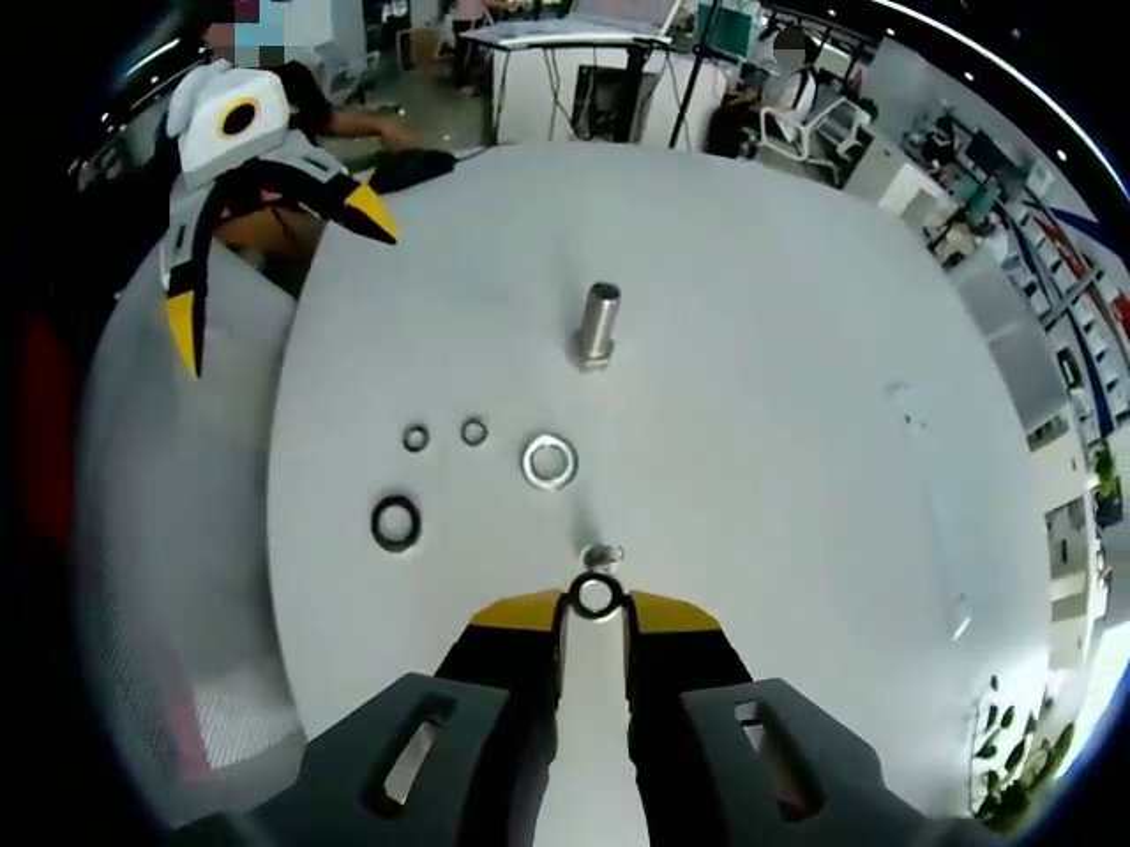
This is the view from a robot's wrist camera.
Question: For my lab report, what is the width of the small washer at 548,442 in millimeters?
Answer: 34

